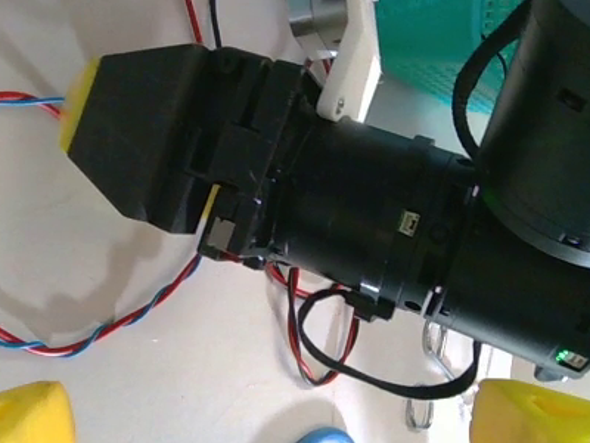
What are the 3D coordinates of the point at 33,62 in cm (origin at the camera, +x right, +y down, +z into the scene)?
(-10.6, -6.4, 22.5)

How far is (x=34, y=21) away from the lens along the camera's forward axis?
22.4 cm

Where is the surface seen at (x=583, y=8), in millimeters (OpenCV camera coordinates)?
(59, -43, 119)

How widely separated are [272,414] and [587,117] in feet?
0.96

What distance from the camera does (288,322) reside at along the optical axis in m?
0.37

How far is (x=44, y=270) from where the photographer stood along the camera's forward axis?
23.6 cm

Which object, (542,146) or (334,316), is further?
(334,316)

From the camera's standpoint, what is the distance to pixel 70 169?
9.53 inches

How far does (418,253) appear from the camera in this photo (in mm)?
175

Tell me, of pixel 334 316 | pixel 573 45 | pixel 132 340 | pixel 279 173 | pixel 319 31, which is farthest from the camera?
pixel 334 316

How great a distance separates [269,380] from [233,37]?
205 mm

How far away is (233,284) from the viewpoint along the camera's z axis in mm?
330

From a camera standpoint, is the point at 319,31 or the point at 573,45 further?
the point at 319,31

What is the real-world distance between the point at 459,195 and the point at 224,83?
79 millimetres

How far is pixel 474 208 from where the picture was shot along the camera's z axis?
0.558ft

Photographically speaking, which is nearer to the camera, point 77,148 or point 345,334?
point 77,148

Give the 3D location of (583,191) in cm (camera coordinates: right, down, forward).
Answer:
(6.3, -0.7, 13.0)

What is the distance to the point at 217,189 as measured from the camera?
0.569 ft

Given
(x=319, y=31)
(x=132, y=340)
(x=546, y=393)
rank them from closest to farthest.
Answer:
(x=546, y=393) < (x=319, y=31) < (x=132, y=340)

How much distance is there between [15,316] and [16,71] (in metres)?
0.10

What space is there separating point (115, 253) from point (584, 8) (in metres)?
0.21

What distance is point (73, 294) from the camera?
0.809 feet

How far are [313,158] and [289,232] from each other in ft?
0.08
